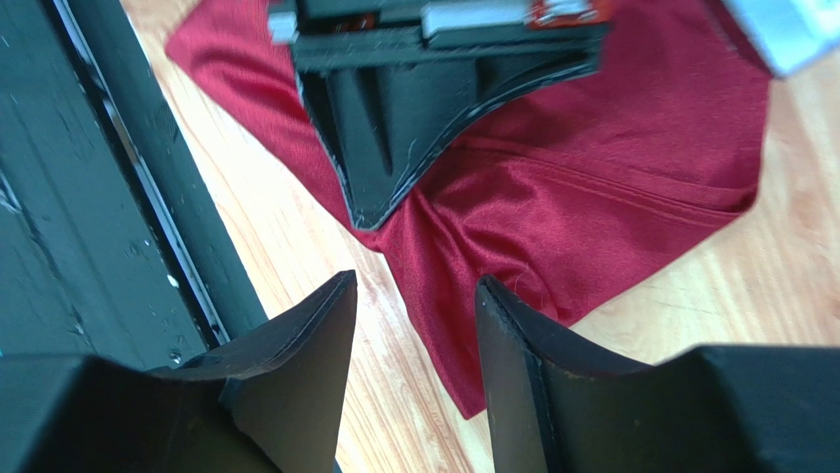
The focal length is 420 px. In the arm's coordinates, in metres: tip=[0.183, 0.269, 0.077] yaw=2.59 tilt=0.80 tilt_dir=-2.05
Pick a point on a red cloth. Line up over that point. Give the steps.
Red cloth: at (590, 181)
Going straight down, the gripper lands at: (423, 260)
Gap right in the image ≈ 0.080 m
Gap up in the image ≈ 0.036 m
Image right, in the arm's axes = (cos(yaw), sin(yaw)) = (cos(2.59), sin(2.59)) = (-0.852, 0.524)
Image up, in the arm's axes = (-sin(yaw), cos(yaw)) = (-0.524, -0.852)
Move = gap right * image right + gap up * image up = 0.080 * (-0.852, 0.524) + 0.036 * (-0.524, -0.852) = (-0.087, 0.011) m
Target = tip + move = (0.183, 0.269) + (-0.087, 0.011) = (0.096, 0.280) m
Distance to move = sqrt((-0.087)^2 + 0.011^2) = 0.088 m
Lined up already (within 0.02 m)? 0.088 >= 0.02, so no
